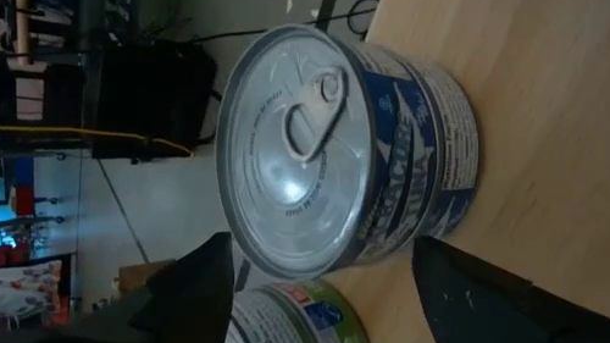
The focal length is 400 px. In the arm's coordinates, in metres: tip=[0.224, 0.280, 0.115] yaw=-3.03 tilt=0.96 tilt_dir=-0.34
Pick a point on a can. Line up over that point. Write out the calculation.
Can: pixel (348, 147)
Spot straight below the gripper: (351, 254)
Error right in the picture ≈ 0.003 m
Error up in the picture ≈ 0.030 m
Picture right, in the arm's axes = (cos(yaw), sin(yaw)) = (cos(-3.03), sin(-3.03)) = (-0.994, -0.111)
Picture up, in the arm's axes = (-sin(yaw), cos(yaw)) = (0.111, -0.994)
Move = error right × picture right + error up × picture up = 0.003 × (-0.994, -0.111) + 0.030 × (0.111, -0.994) = (0.000, -0.030) m
Goal = tip + move = (0.224, 0.280) + (0.000, -0.030) = (0.224, 0.250) m
Distance to move = √(0.000² + (-0.030)²) = 0.030 m
Lined up to begin with (within 0.02 m)? 0.030 ≥ 0.02, so no
